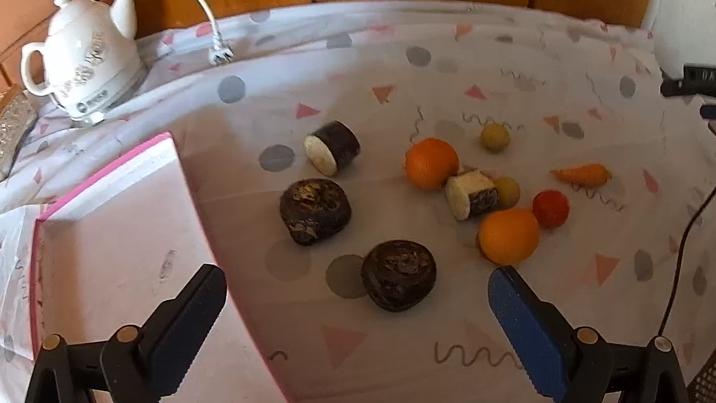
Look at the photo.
- Scanning this photo from bottom to top, which do you reach first, the white floral kettle or the dark brown round fruit seen at x=400, y=269?
- The dark brown round fruit
- Suppose a robot drags the white floral kettle a little to the left. Relative to the image, is that away from the centre or toward the centre?
- Away from the centre
- With two side-by-side cameras at this spot, which would have the smaller pixel offset between views: the white floral kettle or the dark brown round fruit seen at x=400, y=269?
- The white floral kettle
- If the white floral kettle and the dark brown round fruit seen at x=400, y=269 traded places in a tray, with the dark brown round fruit seen at x=400, y=269 moving to where the white floral kettle is, which way in the image would the dark brown round fruit seen at x=400, y=269 move, left or right?
- Left
- A robot must reject the incorrect claim about distance to the camera. Which does it reject: the white floral kettle is nearer or the dark brown round fruit seen at x=400, y=269 is nearer?
- The white floral kettle is nearer
